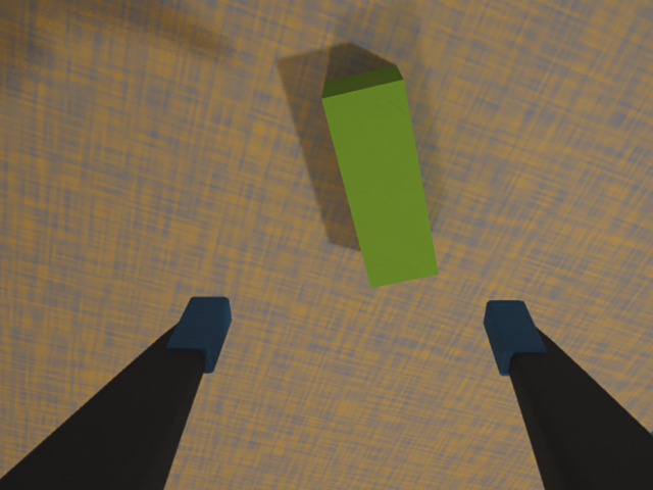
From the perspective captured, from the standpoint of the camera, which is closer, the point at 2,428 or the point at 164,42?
the point at 164,42

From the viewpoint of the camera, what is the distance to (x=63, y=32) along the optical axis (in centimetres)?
22.6

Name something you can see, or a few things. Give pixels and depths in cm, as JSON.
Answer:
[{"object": "block", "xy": [381, 174], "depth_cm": 21.6}]

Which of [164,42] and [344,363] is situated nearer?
[164,42]

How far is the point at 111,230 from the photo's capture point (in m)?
0.271

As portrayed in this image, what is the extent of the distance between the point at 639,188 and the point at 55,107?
0.285m

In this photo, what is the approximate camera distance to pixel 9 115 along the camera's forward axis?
0.801 ft

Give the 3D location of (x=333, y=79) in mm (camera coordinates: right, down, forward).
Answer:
(3, -75, 230)

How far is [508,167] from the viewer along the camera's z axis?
0.809ft

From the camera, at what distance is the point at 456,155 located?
0.245m

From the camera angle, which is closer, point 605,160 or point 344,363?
point 605,160

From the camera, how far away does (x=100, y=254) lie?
278 mm

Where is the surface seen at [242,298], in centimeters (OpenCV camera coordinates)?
(-4.7, 3.0, 28.9)

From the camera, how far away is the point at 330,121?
0.675ft

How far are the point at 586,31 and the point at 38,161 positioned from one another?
260 mm

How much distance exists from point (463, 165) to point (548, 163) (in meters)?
0.042

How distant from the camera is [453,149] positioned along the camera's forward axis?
243 millimetres

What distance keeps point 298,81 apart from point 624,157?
0.164 m
